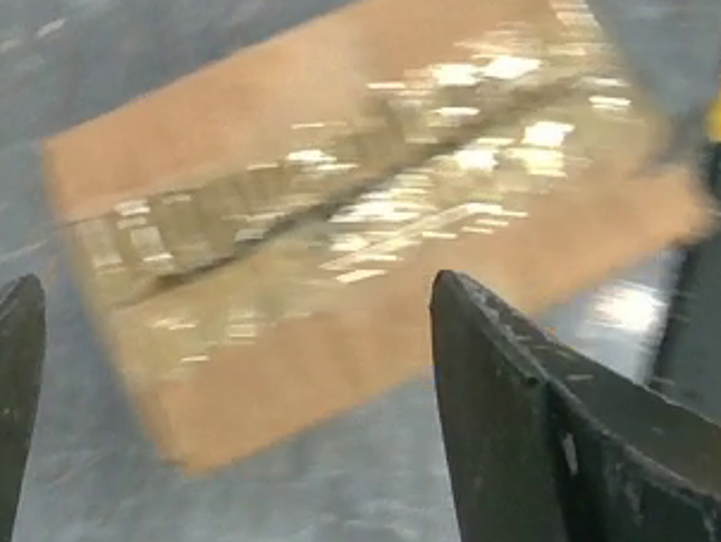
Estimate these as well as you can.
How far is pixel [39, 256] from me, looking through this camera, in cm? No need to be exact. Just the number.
48
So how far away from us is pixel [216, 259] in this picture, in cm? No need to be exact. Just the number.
26
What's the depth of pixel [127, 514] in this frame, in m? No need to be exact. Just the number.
0.46
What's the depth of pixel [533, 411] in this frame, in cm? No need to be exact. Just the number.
10
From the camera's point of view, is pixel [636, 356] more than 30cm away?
Yes.
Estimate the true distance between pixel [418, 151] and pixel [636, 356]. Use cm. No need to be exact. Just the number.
25
